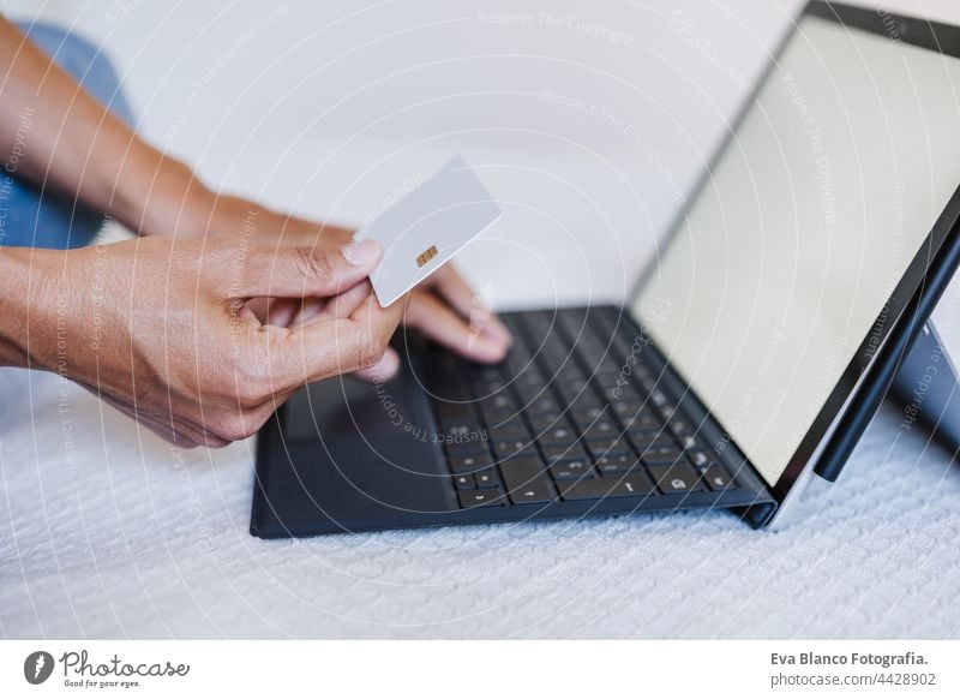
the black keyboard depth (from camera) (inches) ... 27.0
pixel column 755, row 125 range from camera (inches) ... 30.6
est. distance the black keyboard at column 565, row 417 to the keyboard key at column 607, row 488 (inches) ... 2.8
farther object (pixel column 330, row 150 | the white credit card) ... pixel column 330, row 150
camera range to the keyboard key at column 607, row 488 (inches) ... 24.5
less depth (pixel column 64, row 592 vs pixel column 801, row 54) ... pixel column 64, row 592
